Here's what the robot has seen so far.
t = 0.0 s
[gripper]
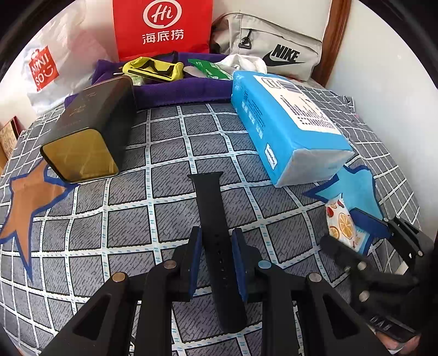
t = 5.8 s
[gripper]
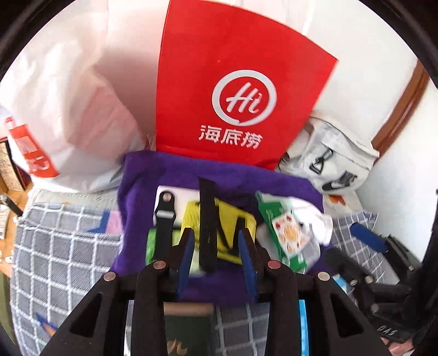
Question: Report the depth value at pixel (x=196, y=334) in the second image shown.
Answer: approximately 11.6 centimeters

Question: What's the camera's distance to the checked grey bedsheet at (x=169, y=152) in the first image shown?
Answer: approximately 16.5 centimeters

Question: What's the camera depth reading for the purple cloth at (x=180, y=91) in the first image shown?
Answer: approximately 19.7 centimeters

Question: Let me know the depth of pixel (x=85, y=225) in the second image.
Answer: approximately 19.2 centimeters

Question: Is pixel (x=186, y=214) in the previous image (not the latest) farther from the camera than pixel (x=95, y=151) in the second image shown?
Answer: no

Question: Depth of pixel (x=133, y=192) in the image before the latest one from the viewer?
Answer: approximately 13.8 centimeters

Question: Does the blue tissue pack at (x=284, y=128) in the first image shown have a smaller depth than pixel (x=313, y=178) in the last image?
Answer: yes

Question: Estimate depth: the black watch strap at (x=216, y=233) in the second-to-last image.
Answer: approximately 12.4 centimeters

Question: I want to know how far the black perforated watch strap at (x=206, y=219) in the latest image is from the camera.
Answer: approximately 19.0 centimeters

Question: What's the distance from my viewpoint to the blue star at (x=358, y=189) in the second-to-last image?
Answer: approximately 16.4 centimeters

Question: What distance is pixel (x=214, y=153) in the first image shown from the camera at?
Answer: approximately 17.1 centimeters

